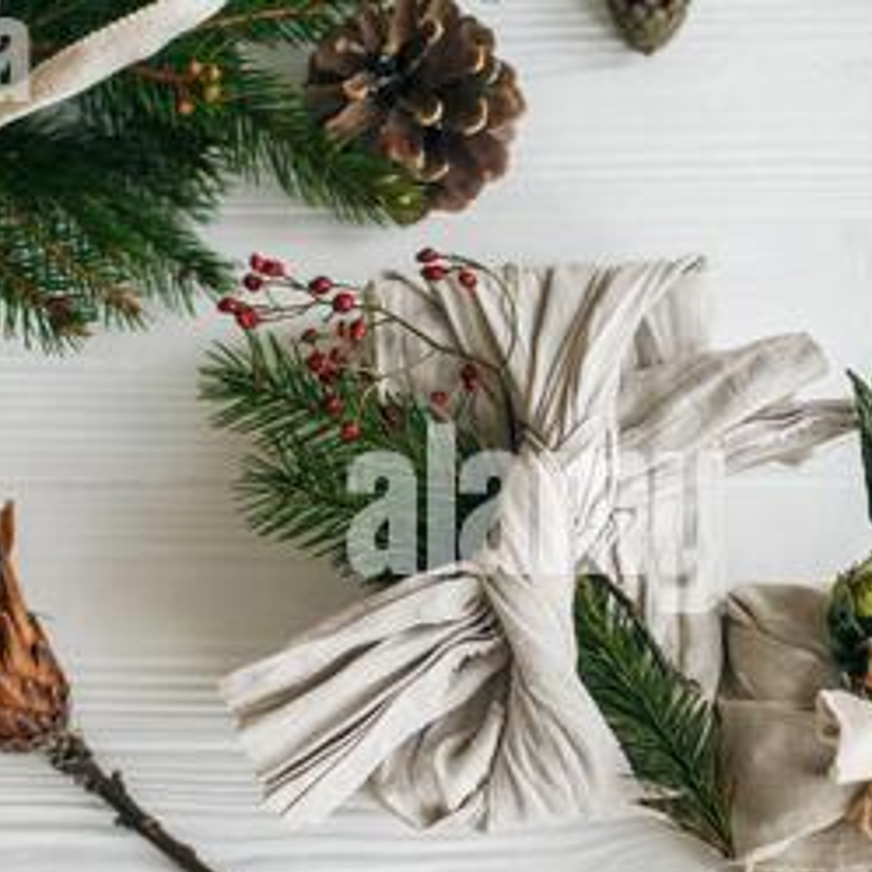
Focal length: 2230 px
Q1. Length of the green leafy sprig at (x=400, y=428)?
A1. 0.219 m

